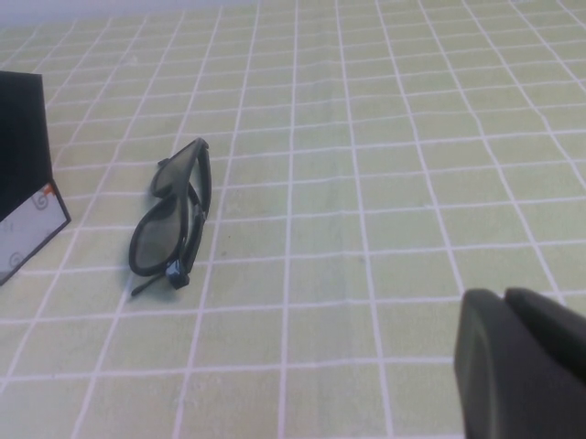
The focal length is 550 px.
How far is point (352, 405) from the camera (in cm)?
26.8
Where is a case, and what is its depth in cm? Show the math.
Location: (23, 198)
Edges: (35, 74), (35, 253)
Size in pixels = 253 - 74 = 179 px
Physical size ≈ 11.6 cm
Distance = focal length · physical size / size in pixels = 550 · 11.6 / 179 = 35.6 cm
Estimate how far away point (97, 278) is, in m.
0.35
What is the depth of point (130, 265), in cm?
34.6
